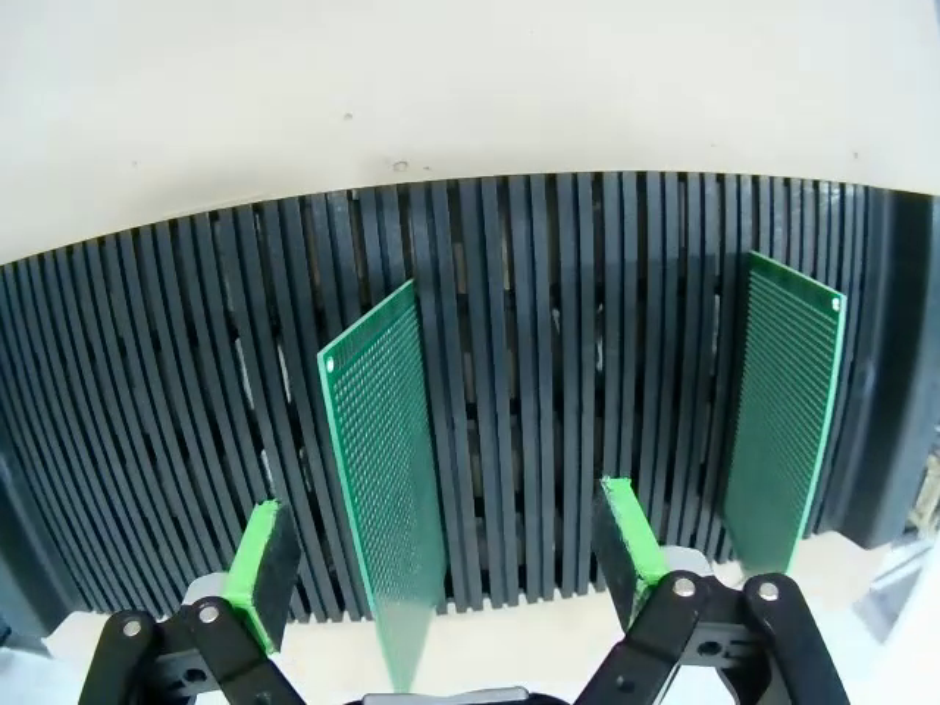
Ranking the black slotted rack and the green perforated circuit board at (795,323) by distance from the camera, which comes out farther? The black slotted rack.
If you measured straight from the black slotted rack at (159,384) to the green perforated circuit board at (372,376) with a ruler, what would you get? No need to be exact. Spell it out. Ten centimetres.
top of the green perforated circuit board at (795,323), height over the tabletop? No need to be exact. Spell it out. Nine centimetres.
